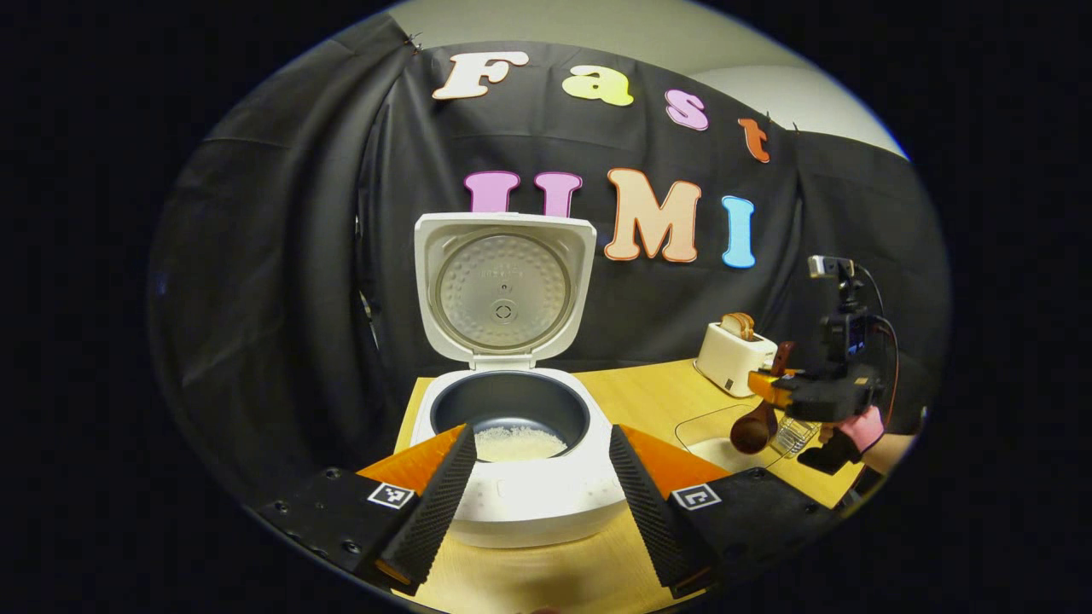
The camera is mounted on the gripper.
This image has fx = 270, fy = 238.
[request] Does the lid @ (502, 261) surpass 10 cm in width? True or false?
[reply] true
